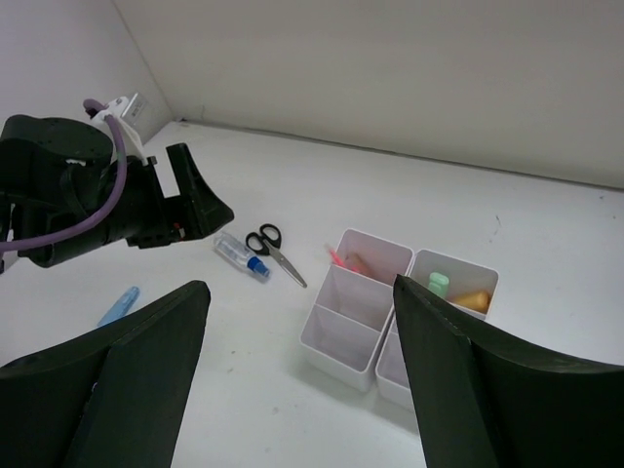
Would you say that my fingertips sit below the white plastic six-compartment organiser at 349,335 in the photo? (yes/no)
No
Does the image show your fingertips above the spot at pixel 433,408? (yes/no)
Yes
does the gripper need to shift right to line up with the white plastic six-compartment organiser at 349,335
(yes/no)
Yes
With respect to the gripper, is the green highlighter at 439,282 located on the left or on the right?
Right
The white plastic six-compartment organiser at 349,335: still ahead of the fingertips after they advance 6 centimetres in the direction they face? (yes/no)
Yes
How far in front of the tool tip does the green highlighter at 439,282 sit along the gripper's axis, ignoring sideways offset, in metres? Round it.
0.16 metres
